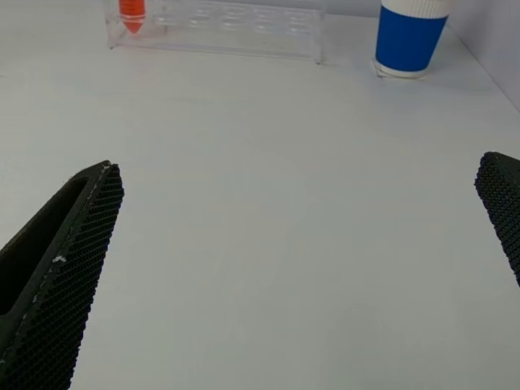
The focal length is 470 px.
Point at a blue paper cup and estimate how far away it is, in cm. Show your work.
Position in the image: (415, 5)
Edges: (379, 22), (442, 28)
Apparent size = sqrt((442 - 379)**2 + (28 - 22)**2) = 63 px
Physical size ~ 6.2 cm
Depth = focal length * physical size / apparent size = 470 * 6.2 / 63 = 46.3 cm
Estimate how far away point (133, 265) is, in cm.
27.9
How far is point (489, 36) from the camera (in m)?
0.539
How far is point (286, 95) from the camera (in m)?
0.461
